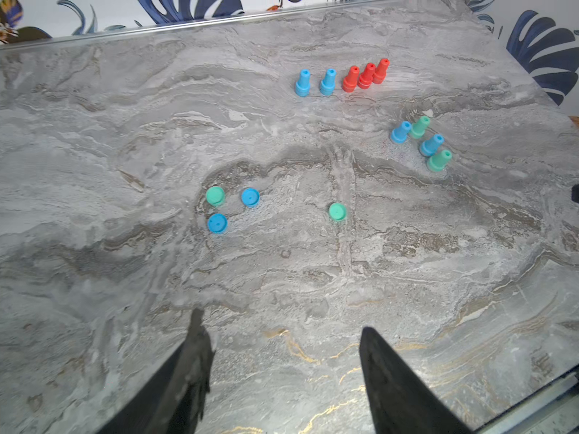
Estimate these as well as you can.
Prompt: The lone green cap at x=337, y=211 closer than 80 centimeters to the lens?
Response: Yes.

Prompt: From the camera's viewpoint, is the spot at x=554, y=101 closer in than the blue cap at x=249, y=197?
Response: No.

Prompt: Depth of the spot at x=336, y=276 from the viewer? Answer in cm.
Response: Around 33.4 centimeters.

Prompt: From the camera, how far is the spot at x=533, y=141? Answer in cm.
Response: Around 45.5 centimeters.

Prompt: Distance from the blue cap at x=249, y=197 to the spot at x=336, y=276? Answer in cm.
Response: Around 15.9 centimeters.

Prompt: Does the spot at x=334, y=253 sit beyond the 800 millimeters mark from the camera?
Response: No.

